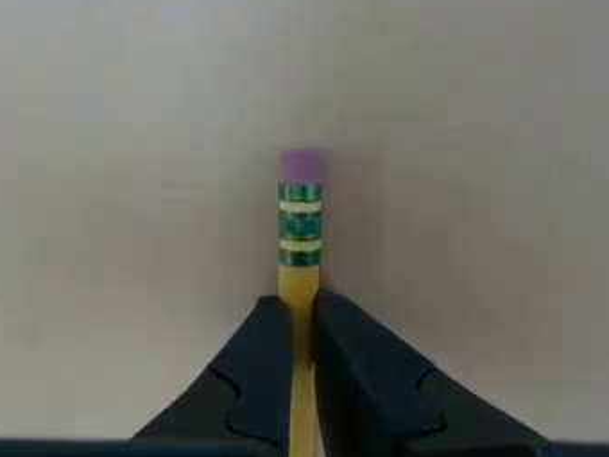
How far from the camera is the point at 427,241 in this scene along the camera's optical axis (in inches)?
3.56

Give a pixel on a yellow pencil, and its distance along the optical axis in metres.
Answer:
(300, 224), 0.091 metres

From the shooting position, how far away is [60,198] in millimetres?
87

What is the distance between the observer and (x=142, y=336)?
0.092 m

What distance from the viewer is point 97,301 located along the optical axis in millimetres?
91

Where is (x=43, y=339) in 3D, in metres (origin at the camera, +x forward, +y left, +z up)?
(0.092, 0.044, -0.019)

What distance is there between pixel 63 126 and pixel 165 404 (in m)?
0.049

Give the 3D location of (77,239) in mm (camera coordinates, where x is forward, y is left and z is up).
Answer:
(88, 36, -2)

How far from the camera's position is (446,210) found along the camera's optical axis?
0.089 metres

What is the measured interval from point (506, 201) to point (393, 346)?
0.089 feet

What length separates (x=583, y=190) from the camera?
9.1 centimetres

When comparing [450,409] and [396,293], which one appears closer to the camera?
[450,409]

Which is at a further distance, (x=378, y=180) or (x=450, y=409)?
(x=378, y=180)

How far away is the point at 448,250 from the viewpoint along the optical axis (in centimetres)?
9.1

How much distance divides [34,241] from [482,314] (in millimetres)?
71

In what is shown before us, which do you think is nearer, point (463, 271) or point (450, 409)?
point (450, 409)

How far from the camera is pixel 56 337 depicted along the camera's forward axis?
3.62 inches

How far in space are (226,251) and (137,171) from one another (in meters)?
0.019
